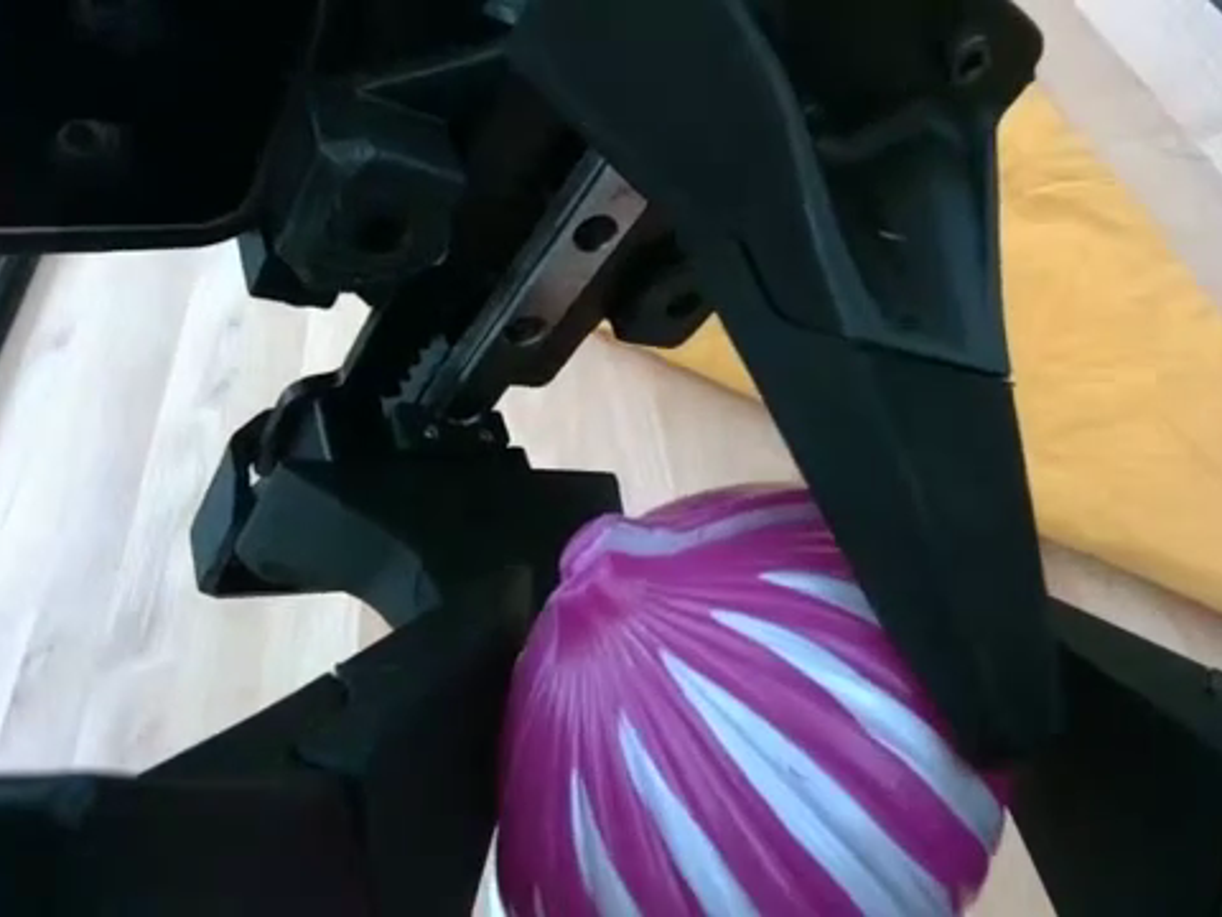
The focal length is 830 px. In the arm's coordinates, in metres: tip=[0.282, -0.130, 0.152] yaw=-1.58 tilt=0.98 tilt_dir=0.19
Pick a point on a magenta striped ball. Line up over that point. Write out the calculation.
Magenta striped ball: at (737, 780)
Where the gripper would land: (749, 608)
Gap right in the image ≈ 0.004 m
Gap up in the image ≈ -0.029 m
Image right, in the arm's axes = (cos(yaw), sin(yaw)) = (cos(-1.58), sin(-1.58)) = (-0.009, -1.000)
Image up, in the arm's axes = (-sin(yaw), cos(yaw)) = (1.000, -0.009)
Move = gap right × image right + gap up × image up = 0.004 × (-0.009, -1.000) + (-0.029) × (1.000, -0.009) = (-0.029, -0.004) m
Target = tip + move = (0.282, -0.130) + (-0.029, -0.004) = (0.253, -0.134) m
Length of the move = √((-0.029)² + (-0.004)²) = 0.029 m
Lined up before the move (within 0.02 m)? 0.029 ≥ 0.02, so no
